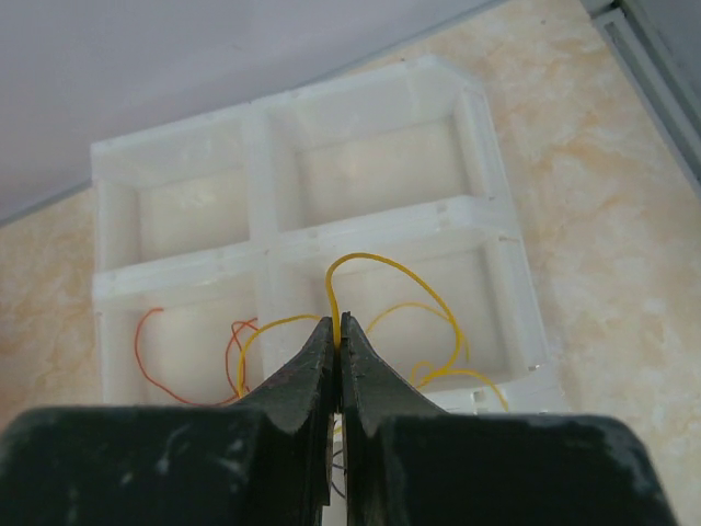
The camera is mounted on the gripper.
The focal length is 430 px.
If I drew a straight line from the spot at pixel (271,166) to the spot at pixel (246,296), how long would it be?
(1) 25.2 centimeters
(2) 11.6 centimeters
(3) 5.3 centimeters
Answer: 2
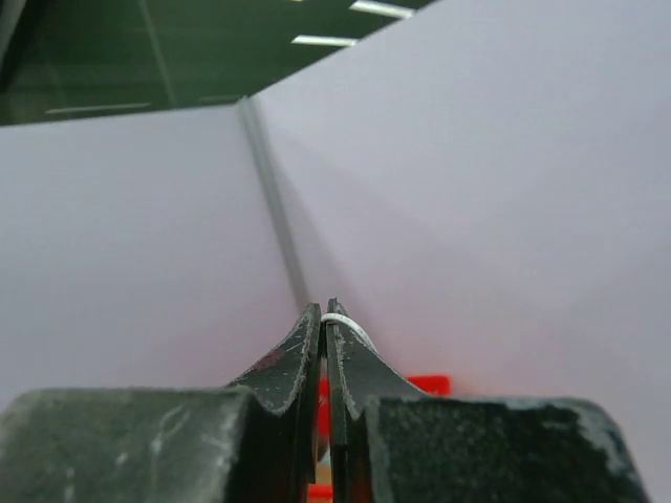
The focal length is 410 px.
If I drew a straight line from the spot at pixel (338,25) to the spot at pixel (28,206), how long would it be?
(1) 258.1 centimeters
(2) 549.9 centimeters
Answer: 1
